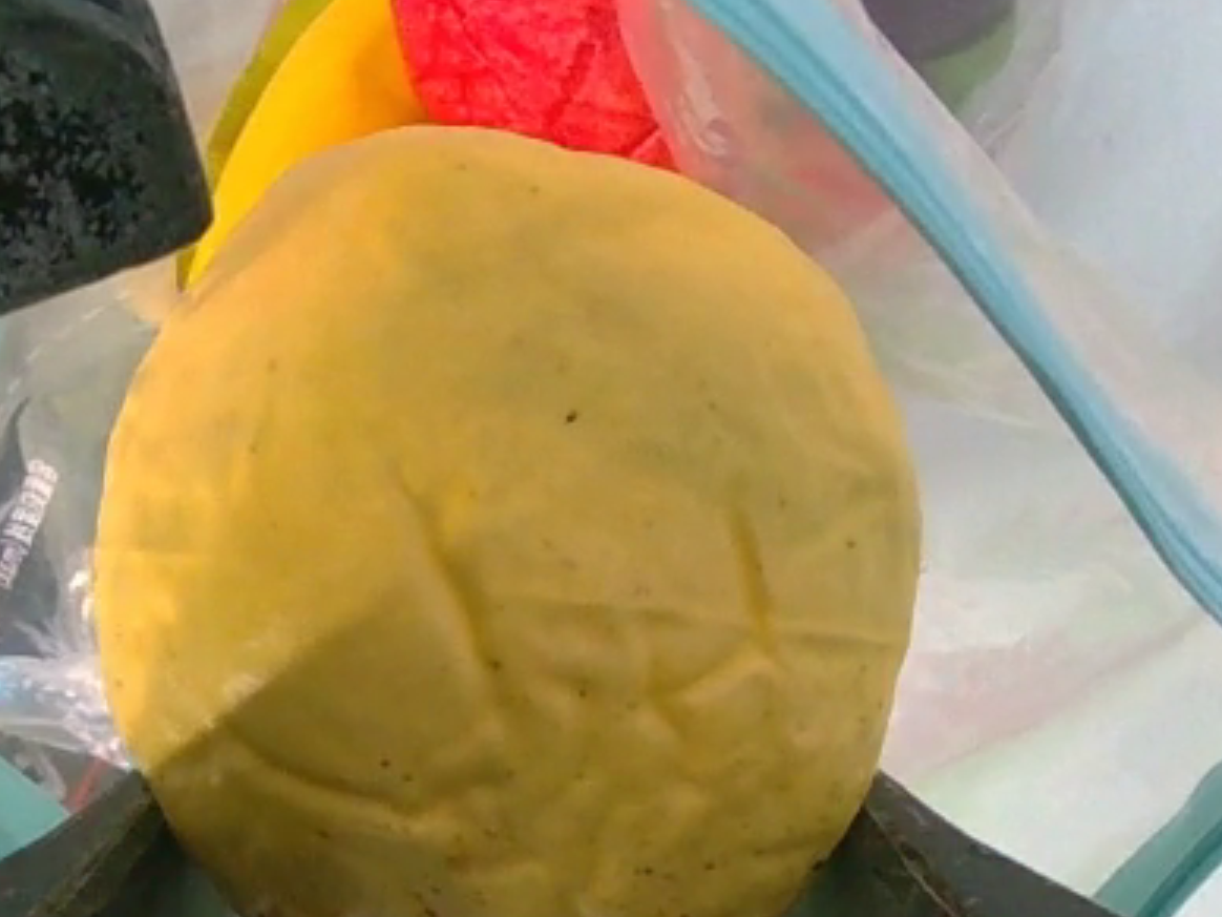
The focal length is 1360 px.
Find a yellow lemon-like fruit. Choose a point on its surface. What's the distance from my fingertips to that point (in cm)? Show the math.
Where the fingertips would meet: pixel (510, 760), depth ≈ 14.9 cm
Yellow lemon-like fruit: pixel (508, 600), depth ≈ 9.4 cm
Ahead = object depth - fingertip depth = 9.4 - 14.9 = -5.5 cm
Right of the fingertips ≈ 0.0 cm
Down from the fingertips ≈ -1.7 cm
Distance = √(ahead² + right² + down²) = √((-5.5)² + 0.0² + (-1.7)²) = 5.8 cm
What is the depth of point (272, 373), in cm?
9.6
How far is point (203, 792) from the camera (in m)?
0.106
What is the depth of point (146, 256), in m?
0.081
